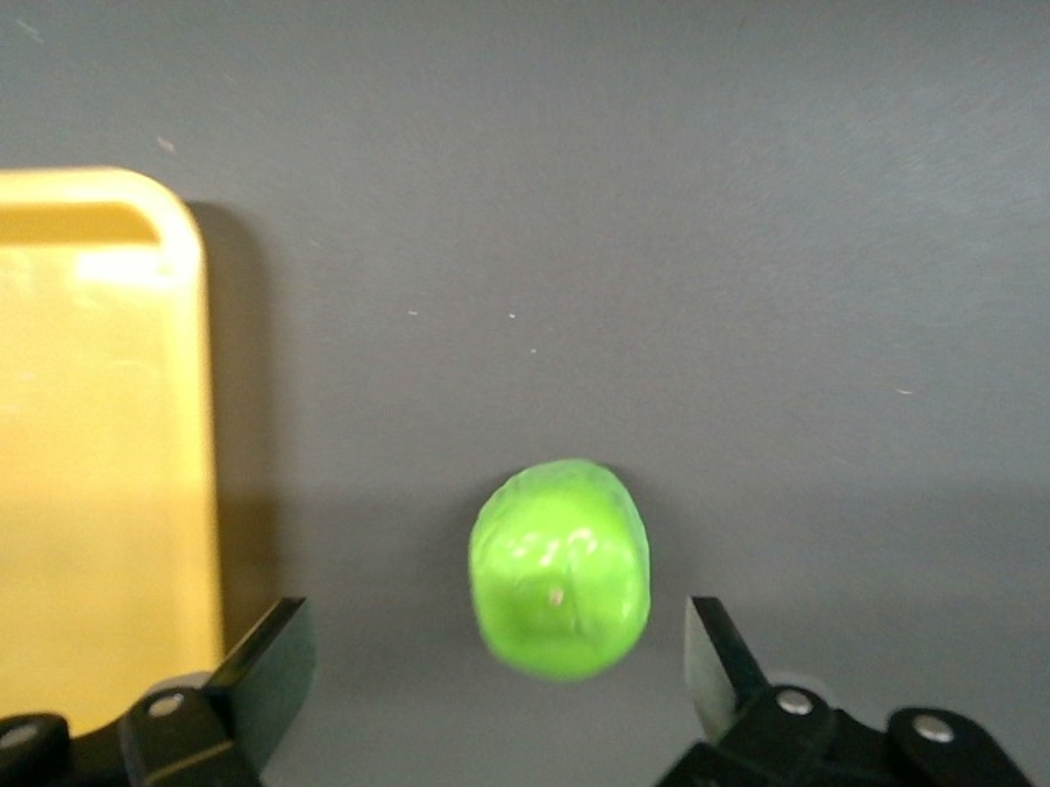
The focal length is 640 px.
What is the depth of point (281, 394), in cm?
27.8
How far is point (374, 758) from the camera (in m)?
0.284
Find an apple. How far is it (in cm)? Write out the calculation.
Position in the image: (558, 566)
Endpoints: (470, 569), (650, 569)
Size in the image = 650 - 470 = 180 px
Physical size: about 6.1 cm
Distance = focal length * physical size / size in the image = 640 * 6.1 / 180 = 21.7 cm
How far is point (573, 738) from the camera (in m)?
0.277
